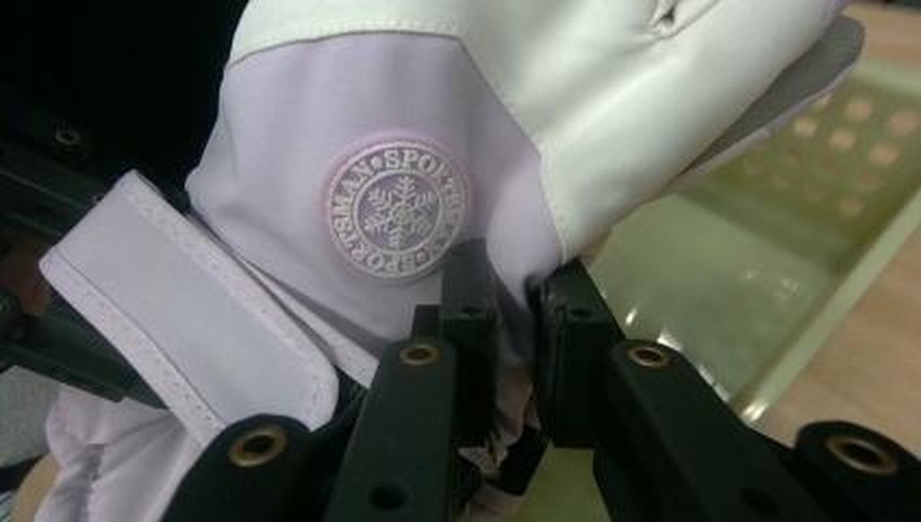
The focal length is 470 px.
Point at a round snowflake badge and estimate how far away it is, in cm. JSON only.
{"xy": [396, 212], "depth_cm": 9.0}
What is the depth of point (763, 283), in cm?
22.3
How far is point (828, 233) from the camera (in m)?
0.226
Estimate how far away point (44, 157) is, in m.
0.118
